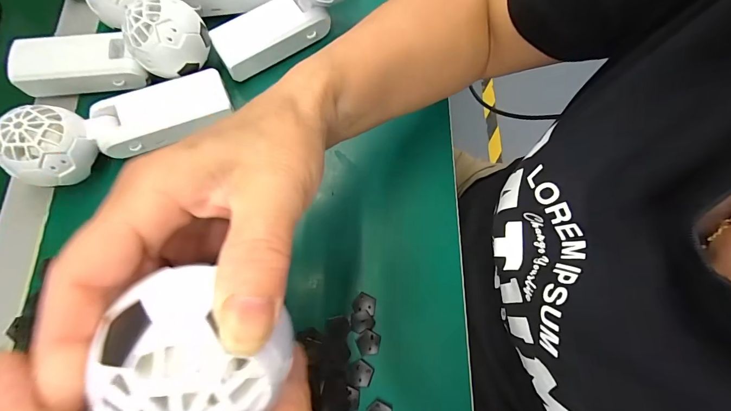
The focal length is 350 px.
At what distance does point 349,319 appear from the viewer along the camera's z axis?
27.8 cm

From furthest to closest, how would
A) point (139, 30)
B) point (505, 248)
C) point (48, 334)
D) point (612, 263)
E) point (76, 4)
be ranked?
1. point (76, 4)
2. point (139, 30)
3. point (505, 248)
4. point (612, 263)
5. point (48, 334)

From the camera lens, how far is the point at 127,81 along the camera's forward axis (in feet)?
1.03

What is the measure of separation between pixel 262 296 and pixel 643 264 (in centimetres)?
16.9

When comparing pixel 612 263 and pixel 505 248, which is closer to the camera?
pixel 612 263

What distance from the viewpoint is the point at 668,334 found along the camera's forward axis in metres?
0.14

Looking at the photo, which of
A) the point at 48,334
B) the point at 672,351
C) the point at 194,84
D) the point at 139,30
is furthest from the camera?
the point at 194,84

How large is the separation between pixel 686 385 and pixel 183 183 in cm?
20.1

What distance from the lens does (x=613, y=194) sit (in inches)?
6.92

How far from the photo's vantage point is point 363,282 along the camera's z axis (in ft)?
0.95

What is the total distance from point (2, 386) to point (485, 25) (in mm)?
290

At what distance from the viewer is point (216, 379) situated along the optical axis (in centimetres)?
10.1

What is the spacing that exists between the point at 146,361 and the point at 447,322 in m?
0.22

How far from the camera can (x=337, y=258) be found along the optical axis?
0.30 metres

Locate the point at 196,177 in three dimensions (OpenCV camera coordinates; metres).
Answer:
(-0.059, -0.010, 0.122)

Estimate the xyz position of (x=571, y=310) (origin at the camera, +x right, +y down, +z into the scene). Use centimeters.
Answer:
(10.2, 5.2, 17.4)

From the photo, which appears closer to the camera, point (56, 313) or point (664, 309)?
point (56, 313)

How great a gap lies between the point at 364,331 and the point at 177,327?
0.19 meters

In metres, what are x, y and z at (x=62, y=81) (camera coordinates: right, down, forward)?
(-0.262, -0.108, 0.302)

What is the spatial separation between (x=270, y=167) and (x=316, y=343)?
0.613 ft

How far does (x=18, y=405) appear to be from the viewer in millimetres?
98

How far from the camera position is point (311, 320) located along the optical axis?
274mm
